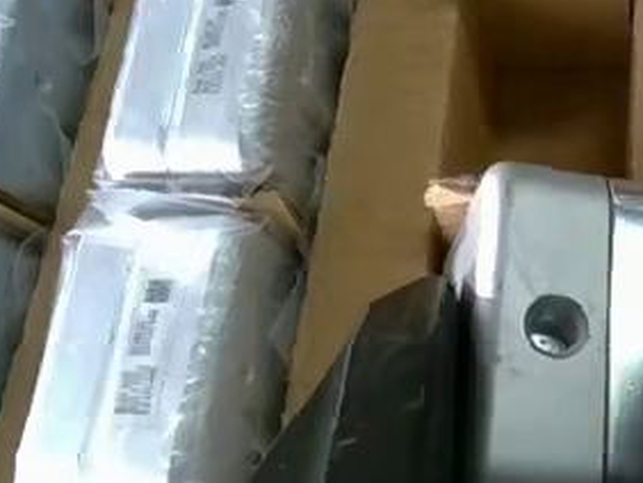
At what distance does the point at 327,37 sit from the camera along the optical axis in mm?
133

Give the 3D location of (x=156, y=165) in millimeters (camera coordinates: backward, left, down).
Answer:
(-125, 21, -10)

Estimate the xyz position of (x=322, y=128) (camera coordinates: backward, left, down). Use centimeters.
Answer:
(-13.0, -0.1, -1.6)

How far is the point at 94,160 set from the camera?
0.479 ft

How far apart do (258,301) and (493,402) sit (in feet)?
0.141

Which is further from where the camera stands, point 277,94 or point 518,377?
point 277,94

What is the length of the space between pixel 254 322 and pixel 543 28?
6.9 centimetres

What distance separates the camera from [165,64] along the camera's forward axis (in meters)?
0.130

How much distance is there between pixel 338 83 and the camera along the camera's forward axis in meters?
0.134

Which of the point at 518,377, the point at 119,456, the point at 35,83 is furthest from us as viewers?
the point at 35,83

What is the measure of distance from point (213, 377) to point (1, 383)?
0.041 metres

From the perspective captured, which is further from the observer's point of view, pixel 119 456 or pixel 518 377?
pixel 119 456

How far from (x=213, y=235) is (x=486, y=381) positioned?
0.048 meters

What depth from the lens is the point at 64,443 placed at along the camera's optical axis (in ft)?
0.376

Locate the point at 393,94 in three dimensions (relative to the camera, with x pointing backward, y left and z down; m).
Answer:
(-0.131, -0.011, -0.021)

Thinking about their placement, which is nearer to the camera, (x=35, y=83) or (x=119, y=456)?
(x=119, y=456)

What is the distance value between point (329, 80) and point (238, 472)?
2.23 inches

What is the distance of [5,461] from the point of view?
0.430 ft

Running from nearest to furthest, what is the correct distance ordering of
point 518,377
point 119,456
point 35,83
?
point 518,377 → point 119,456 → point 35,83

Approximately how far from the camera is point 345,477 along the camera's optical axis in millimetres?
65

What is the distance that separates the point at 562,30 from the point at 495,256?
0.070m

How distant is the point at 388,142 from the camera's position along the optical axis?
12.8cm

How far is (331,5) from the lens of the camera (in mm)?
134
